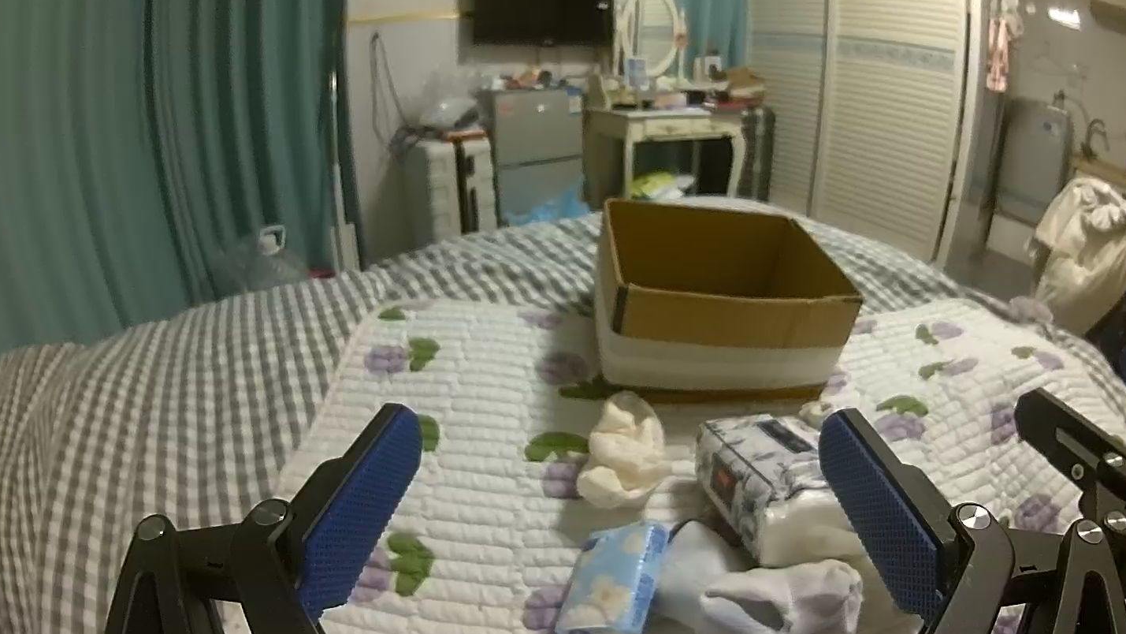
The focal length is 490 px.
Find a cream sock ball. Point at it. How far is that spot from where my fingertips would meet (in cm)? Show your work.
Where the fingertips would meet: pixel (613, 400), depth ≈ 13.1 cm
Cream sock ball: pixel (625, 453), depth ≈ 29.8 cm
Forward = object depth - fingertip depth = 29.8 - 13.1 = 16.7 cm
Right of the fingertips ≈ 0.7 cm
Down from the fingertips ≈ 8.1 cm
Straight-line distance = √(forward² + right² + down²) = √(16.7² + 0.7² + 8.1²) = 18.6 cm
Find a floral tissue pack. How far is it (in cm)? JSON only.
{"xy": [774, 473], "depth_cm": 23.8}
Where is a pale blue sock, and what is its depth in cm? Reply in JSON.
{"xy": [771, 599], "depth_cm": 17.8}
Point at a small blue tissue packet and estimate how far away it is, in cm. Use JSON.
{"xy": [613, 583], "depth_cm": 21.7}
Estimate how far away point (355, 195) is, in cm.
187.9
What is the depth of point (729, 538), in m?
0.273
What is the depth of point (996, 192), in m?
2.468
